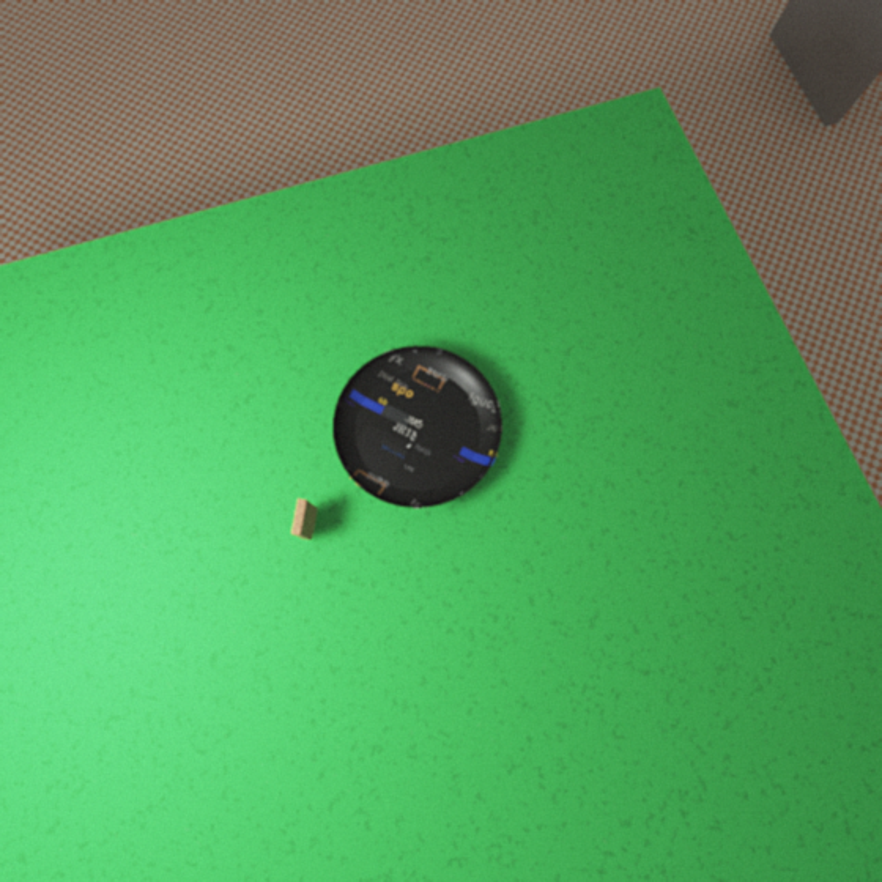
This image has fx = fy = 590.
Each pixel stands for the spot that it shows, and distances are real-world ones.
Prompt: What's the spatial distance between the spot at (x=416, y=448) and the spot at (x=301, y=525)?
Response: Roughly 16.3 centimeters

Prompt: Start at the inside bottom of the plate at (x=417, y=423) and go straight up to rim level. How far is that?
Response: Roughly 2.1 centimeters

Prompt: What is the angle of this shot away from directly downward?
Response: Roughly 15°

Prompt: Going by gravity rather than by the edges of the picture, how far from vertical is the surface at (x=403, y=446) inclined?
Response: Roughly 90°

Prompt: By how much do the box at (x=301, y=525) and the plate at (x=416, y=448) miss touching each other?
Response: Roughly 5.0 centimeters

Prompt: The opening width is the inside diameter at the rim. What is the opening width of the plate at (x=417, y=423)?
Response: Roughly 19.6 centimeters

